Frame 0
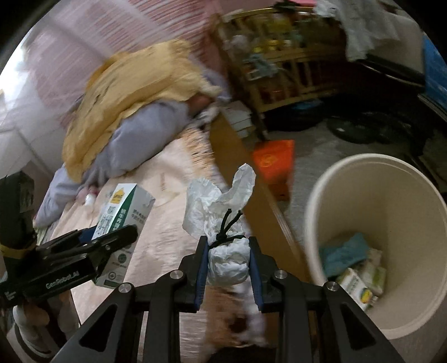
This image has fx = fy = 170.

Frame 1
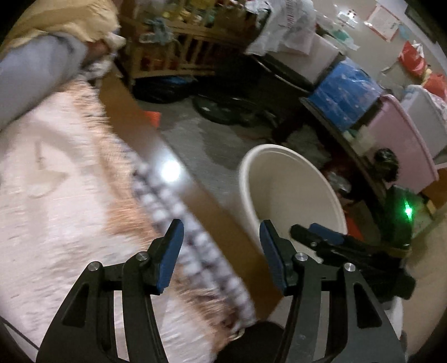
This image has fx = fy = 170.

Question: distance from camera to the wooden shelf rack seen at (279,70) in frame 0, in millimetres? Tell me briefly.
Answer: It's roughly 733 millimetres from the lens.

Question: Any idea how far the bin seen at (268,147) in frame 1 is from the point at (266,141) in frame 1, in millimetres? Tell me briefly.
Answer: 822 millimetres or so.

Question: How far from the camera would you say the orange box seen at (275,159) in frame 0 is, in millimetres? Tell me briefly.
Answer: Approximately 776 millimetres.

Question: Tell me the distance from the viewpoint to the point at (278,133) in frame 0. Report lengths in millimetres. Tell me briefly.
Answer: 1063 millimetres or so.

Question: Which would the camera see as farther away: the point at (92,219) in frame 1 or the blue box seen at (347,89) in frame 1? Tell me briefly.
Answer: The blue box seen at (347,89) in frame 1 sits farther back.

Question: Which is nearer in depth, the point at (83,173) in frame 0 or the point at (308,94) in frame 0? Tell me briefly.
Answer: The point at (83,173) in frame 0, it seems.

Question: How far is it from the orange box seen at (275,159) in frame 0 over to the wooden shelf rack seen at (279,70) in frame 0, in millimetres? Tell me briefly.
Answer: They're about 537 millimetres apart.

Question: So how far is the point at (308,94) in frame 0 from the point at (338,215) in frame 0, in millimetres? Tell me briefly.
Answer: It's about 947 millimetres.

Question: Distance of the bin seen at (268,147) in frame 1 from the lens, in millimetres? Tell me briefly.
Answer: Around 322 millimetres.

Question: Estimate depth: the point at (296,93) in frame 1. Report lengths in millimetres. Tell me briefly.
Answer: Around 911 millimetres.

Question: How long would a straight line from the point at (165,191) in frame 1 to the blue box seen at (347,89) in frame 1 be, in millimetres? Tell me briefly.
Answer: Best guess: 969 millimetres.

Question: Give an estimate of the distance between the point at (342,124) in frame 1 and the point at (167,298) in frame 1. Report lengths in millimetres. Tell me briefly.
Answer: Around 988 millimetres.

